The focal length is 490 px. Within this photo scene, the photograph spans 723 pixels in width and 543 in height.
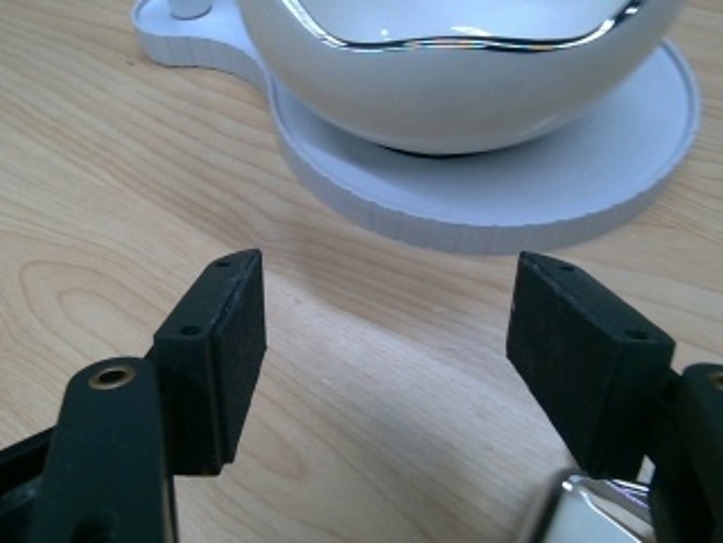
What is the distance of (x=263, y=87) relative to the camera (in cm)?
21.7

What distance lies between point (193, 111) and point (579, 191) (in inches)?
6.34

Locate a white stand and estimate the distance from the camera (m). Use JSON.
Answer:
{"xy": [502, 193], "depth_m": 0.164}

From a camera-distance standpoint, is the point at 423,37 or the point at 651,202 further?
the point at 651,202

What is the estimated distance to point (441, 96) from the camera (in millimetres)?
121

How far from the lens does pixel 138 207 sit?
0.184 m

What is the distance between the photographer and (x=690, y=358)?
0.145m

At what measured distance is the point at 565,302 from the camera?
8.5 centimetres

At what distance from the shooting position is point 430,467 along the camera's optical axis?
0.130 metres

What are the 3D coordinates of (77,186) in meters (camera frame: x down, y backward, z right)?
(-0.034, -0.192, -0.113)

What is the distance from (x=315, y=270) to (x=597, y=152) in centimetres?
10.7

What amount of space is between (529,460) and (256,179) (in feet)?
0.441

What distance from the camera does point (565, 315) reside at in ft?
0.280

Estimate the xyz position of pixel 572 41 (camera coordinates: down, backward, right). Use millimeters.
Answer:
(-53, -114, 49)

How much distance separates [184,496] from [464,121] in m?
0.122

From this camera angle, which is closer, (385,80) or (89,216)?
(385,80)

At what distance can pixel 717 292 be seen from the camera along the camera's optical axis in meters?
0.157

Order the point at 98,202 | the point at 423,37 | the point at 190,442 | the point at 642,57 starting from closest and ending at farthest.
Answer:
the point at 190,442 < the point at 423,37 < the point at 642,57 < the point at 98,202
